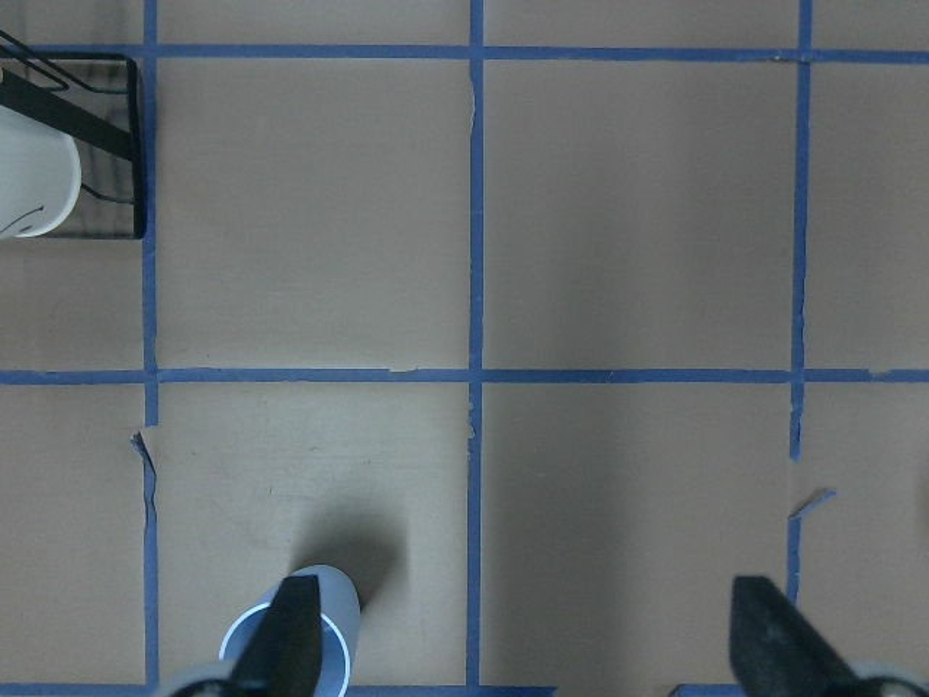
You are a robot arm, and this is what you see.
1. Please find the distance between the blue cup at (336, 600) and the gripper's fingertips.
329 millimeters
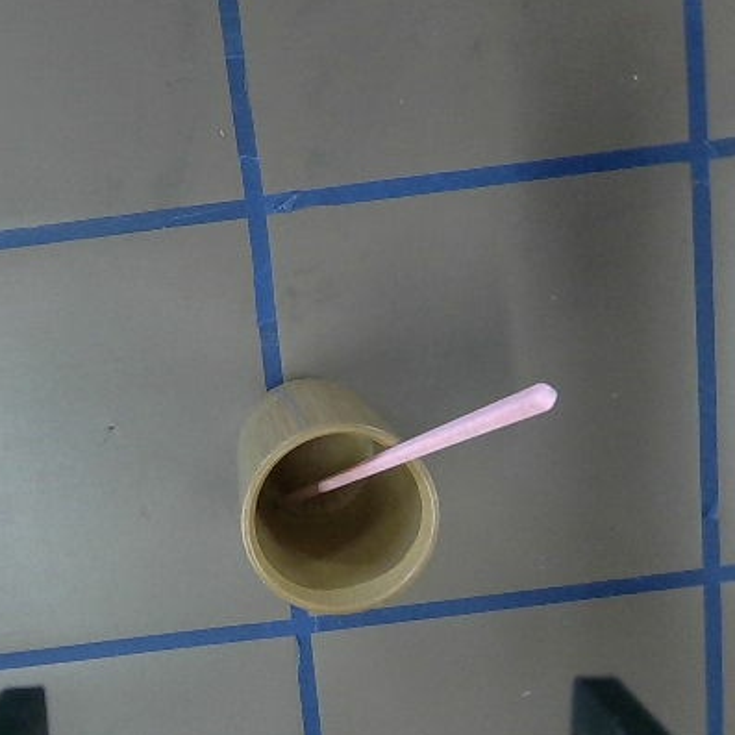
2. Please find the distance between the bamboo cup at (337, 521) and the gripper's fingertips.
295 millimeters
